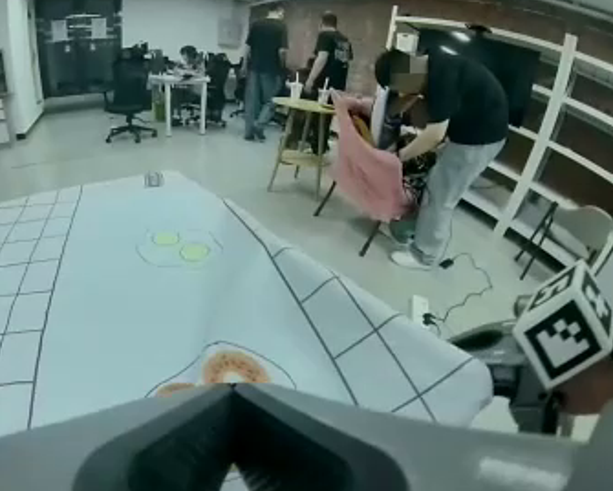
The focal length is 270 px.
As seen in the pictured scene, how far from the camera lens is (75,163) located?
6.425 ft

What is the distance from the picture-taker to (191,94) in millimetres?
3314

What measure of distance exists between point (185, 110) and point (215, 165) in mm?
2035

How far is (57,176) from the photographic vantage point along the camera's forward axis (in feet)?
5.537

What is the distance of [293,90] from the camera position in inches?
75.36

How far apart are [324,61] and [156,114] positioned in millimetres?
2406

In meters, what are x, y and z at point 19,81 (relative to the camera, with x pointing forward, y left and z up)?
(2.013, 3.590, 2.282)

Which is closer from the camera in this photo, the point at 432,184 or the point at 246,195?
the point at 432,184

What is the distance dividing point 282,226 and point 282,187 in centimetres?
64.3

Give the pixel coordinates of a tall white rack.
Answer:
(553, 132)

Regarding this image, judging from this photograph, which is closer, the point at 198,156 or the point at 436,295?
the point at 436,295

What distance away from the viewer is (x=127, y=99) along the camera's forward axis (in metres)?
2.512

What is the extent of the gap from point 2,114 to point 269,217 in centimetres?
350.7

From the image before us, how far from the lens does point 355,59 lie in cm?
392.4

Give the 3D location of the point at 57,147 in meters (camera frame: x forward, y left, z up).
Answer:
(2.198, 2.755, 1.176)

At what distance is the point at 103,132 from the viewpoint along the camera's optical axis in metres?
2.786

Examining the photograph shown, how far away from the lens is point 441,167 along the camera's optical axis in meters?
1.523
